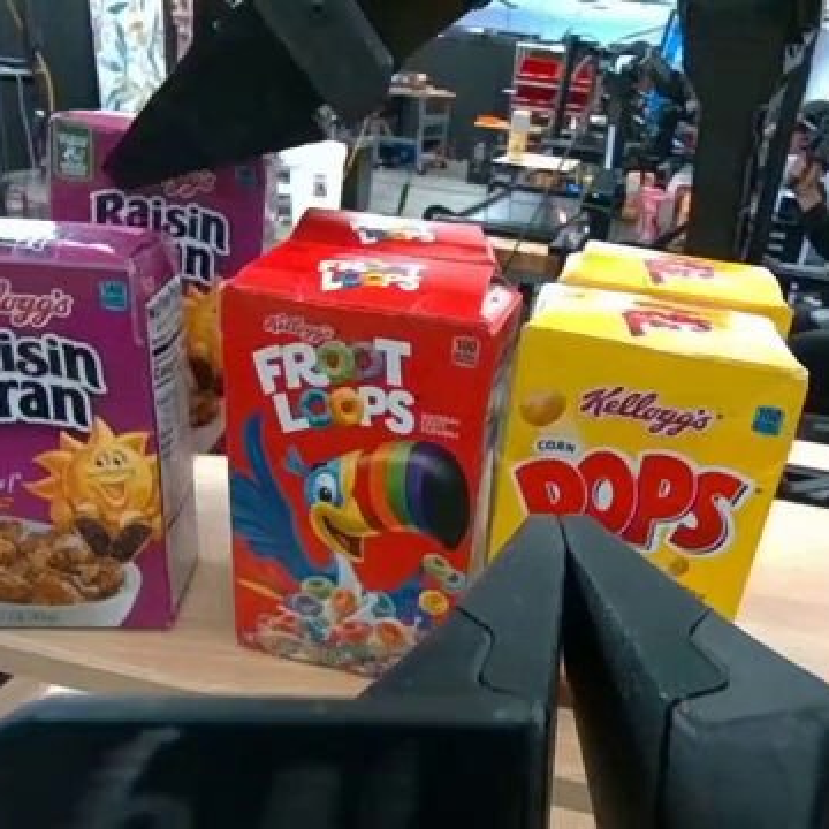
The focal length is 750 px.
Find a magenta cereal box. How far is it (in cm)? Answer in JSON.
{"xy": [14, 309], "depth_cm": 19.9}
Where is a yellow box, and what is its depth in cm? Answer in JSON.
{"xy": [659, 381], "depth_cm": 18.9}
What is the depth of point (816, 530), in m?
0.353
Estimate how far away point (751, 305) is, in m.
0.224
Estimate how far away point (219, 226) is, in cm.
25.1
